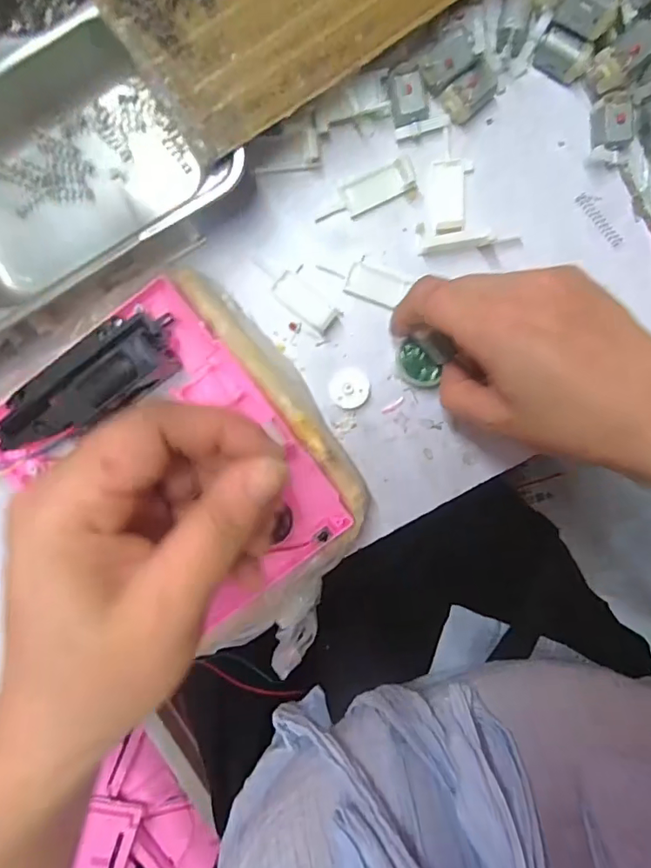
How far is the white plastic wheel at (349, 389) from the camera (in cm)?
30.2
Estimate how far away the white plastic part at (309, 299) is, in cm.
29.6
